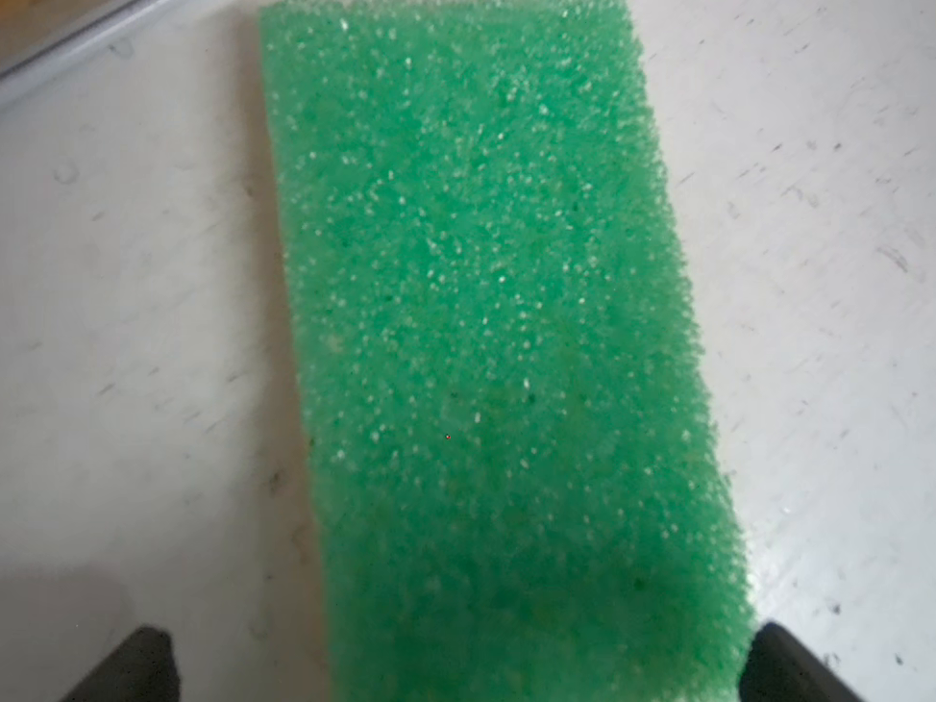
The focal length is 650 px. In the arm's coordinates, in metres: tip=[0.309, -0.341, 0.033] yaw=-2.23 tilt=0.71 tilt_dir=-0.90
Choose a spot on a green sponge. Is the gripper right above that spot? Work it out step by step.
Green sponge: at (519, 492)
Going straight down, the gripper lands at: (435, 638)
Error right in the picture ≈ 0.014 m
Error up in the picture ≈ 0.021 m
Picture right, in the arm's axes = (cos(yaw), sin(yaw)) = (cos(-2.23), sin(-2.23)) = (-0.612, -0.790)
Picture up, in the arm's axes = (-sin(yaw), cos(yaw)) = (0.790, -0.612)
Move = error right × picture right + error up × picture up = 0.014 × (-0.612, -0.790) + 0.021 × (0.790, -0.612) = (0.008, -0.024) m
Goal = tip + move = (0.309, -0.341) + (0.008, -0.024) = (0.317, -0.365) m
Length of the move = √(0.008² + (-0.024)²) = 0.025 m
Lined up (within 0.02 m)? 0.025 ≥ 0.02, so no
